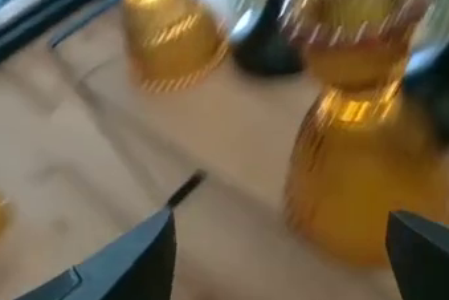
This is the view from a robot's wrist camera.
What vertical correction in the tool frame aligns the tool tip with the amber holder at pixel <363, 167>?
0.3 cm up
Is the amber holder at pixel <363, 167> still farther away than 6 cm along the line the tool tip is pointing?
no
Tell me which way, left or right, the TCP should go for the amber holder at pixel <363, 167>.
right
